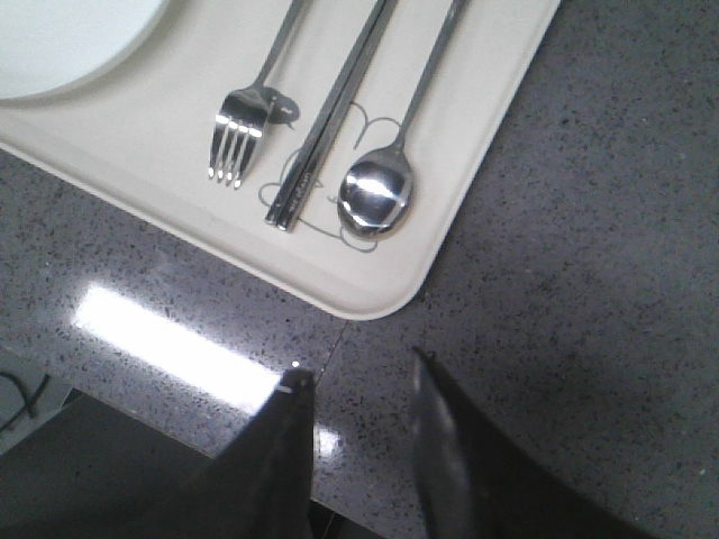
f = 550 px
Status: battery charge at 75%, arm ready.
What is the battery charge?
75%
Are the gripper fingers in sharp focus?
No, the dark gripper fingers at the bottom look blurry.
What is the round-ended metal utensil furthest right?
A metal spoon.
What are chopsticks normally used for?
They are used for picking up food and eating it.
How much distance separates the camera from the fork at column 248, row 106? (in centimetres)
around 28.5 cm
